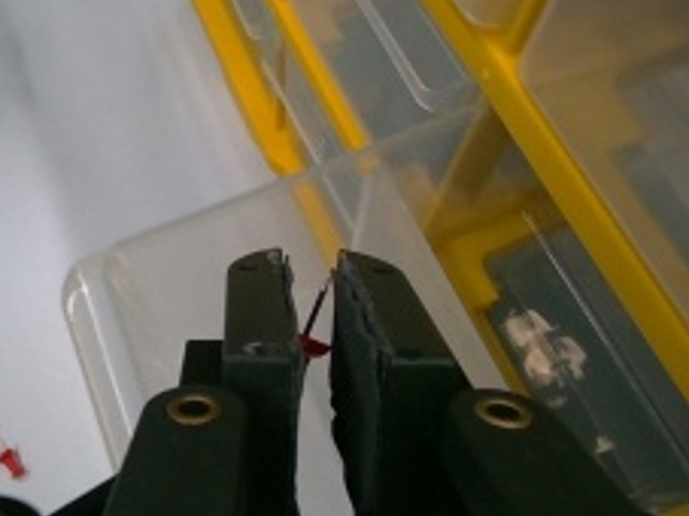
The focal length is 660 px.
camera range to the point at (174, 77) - 40 centimetres.
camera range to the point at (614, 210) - 14 centimetres.
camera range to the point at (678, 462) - 22 centimetres.
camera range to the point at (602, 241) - 14 centimetres.
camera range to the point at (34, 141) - 37 centimetres.
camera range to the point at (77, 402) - 32 centimetres.
